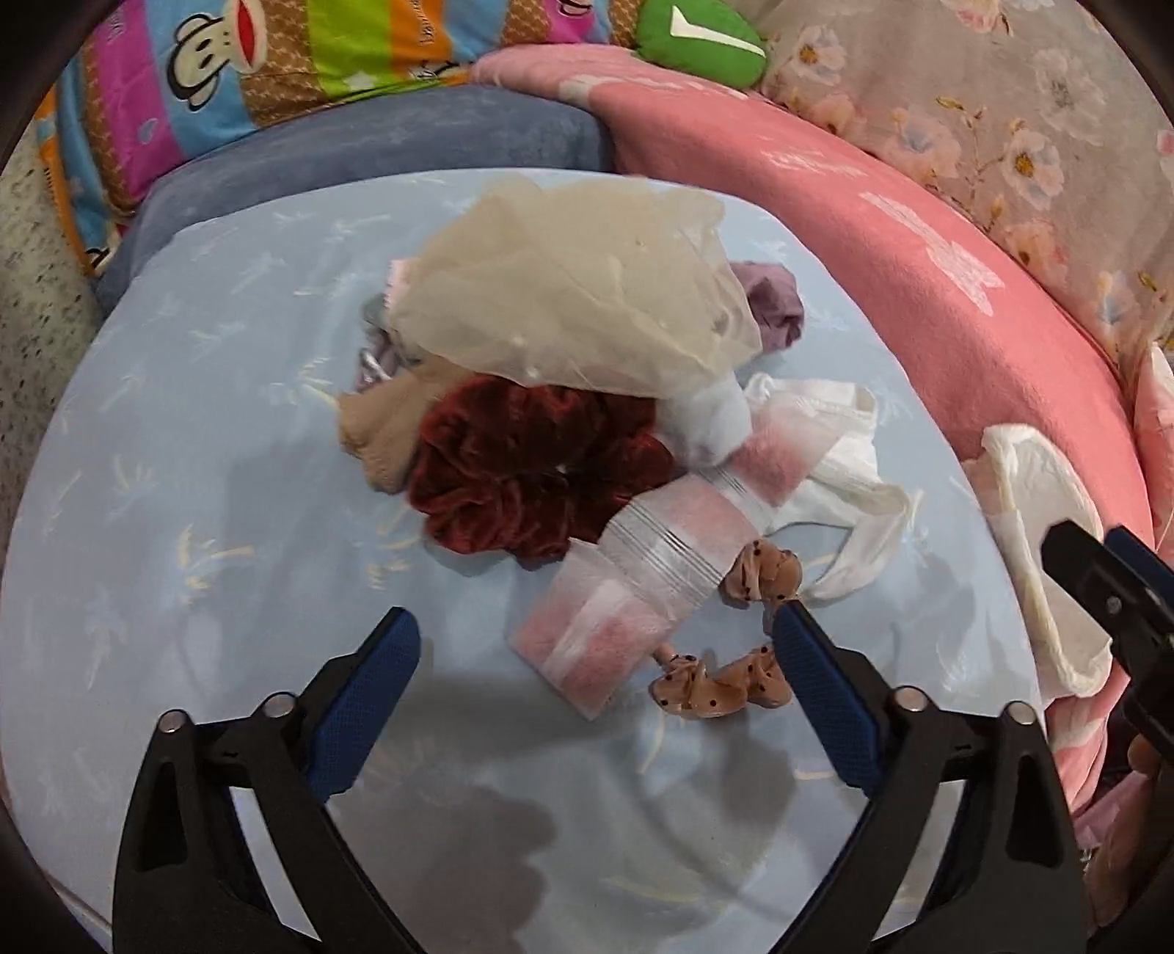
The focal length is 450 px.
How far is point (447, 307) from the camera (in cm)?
12.9
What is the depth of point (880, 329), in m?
0.40
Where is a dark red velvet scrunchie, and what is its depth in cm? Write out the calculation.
Position in the image: (515, 468)
Opposite edges: (417, 455), (648, 489)
Size in pixels = √((648 - 417)² + (489 - 455)²) = 233 px
Actual size ≈ 7.6 cm
Depth = focal length × actual size / size in pixels = 450 × 7.6 / 233 = 14.7 cm
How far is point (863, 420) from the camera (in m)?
0.20
